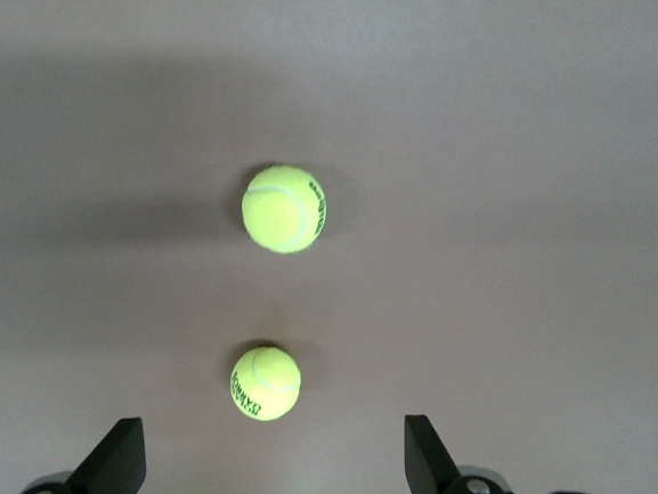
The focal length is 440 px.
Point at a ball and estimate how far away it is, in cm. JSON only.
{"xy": [284, 201], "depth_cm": 32.6}
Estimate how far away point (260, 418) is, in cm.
41.3
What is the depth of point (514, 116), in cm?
36.7
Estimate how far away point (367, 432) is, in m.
0.513
